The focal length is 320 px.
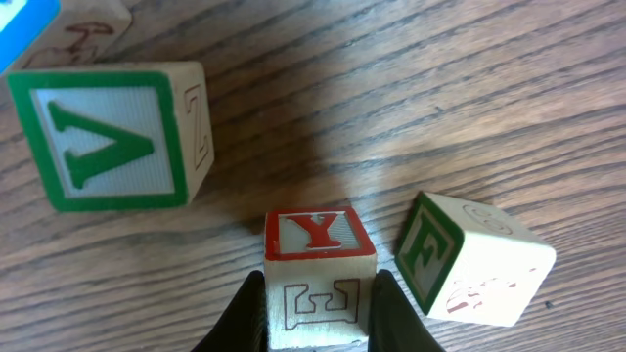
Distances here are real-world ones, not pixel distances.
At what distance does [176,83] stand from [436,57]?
74 mm

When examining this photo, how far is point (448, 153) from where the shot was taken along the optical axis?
107 millimetres

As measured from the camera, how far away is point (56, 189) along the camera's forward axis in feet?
0.219

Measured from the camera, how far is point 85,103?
0.061 metres

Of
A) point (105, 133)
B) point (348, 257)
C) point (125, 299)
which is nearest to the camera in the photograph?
point (105, 133)

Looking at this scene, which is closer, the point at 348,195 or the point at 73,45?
the point at 73,45

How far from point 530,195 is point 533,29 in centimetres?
5.8

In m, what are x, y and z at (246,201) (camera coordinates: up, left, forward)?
(-0.008, 0.023, 0.107)

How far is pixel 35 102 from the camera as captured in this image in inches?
2.38

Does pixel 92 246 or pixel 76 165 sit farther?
pixel 92 246

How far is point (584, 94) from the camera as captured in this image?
10.5cm

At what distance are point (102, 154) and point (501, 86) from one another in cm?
11.2

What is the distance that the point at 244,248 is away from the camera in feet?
0.374

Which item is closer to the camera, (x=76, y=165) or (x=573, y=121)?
(x=76, y=165)

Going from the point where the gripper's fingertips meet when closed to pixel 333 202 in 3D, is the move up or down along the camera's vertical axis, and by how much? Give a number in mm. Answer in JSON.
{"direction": "up", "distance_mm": 25}

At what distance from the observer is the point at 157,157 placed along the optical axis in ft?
0.220

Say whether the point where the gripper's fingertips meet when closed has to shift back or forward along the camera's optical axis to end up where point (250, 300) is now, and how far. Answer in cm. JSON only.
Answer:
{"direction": "back", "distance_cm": 2.1}

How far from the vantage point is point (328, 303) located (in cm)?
9.4

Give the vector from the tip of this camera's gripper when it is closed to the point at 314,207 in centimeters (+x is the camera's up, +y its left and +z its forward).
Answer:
(2.3, -0.1, 1.4)

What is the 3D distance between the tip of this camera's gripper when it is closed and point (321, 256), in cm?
1.3

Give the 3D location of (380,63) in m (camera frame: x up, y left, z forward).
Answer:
(0.034, -0.020, 0.094)

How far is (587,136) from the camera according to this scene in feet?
0.363

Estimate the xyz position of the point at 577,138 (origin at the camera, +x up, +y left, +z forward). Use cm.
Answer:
(1.4, -9.3, 11.1)

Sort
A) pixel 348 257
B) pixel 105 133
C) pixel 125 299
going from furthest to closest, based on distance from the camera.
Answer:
pixel 125 299
pixel 348 257
pixel 105 133

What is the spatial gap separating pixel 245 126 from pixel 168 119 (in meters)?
0.034

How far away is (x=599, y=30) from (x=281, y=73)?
99mm

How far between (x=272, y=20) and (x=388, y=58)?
35 millimetres
